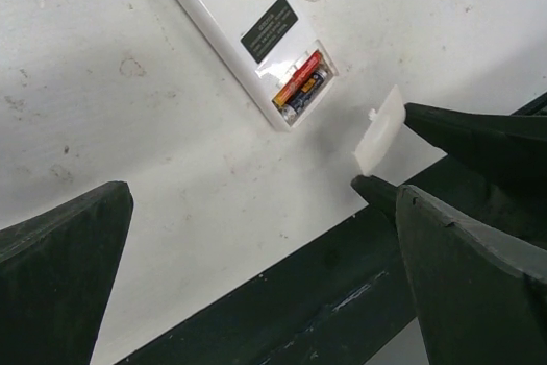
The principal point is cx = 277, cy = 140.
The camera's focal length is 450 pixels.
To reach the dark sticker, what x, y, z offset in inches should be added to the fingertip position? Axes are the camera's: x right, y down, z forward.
(-0.2, -2.8, 3.6)

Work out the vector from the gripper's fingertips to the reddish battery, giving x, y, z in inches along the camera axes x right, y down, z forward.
(1.0, -2.5, 4.7)

